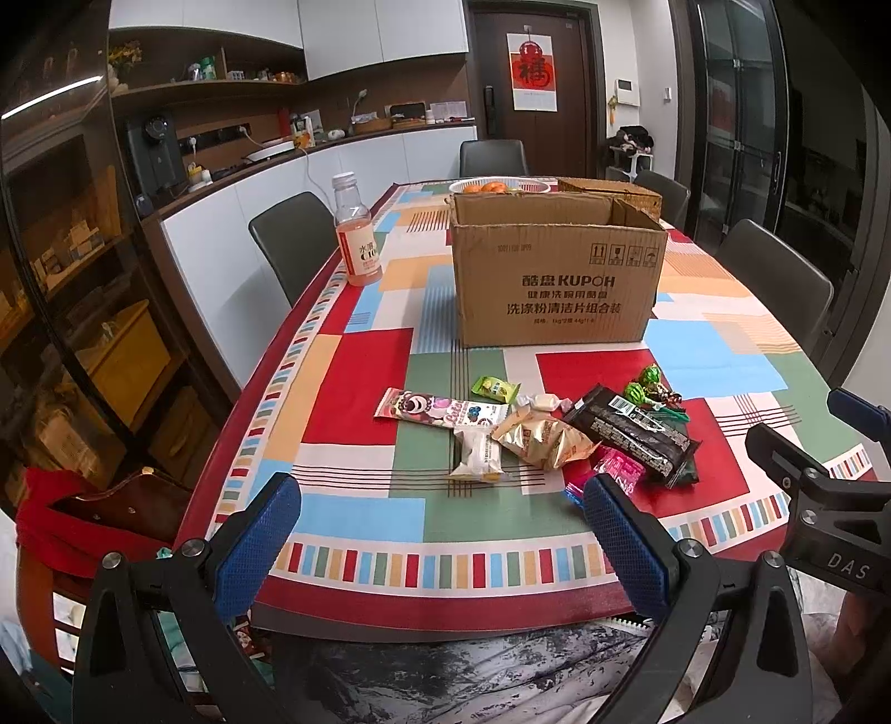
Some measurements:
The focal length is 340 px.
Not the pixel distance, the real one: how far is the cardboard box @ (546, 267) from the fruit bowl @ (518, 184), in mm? My estimate is 675 millimeters.
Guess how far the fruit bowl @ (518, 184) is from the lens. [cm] Depth: 83 centimeters.
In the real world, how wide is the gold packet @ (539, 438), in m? Something like 0.04 meters.
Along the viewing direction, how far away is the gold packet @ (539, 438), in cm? It's 26 centimeters away.
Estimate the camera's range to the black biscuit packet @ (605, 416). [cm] Close to 28 centimeters.
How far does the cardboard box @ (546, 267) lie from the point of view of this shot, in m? Roughly 0.32 meters from the viewpoint.
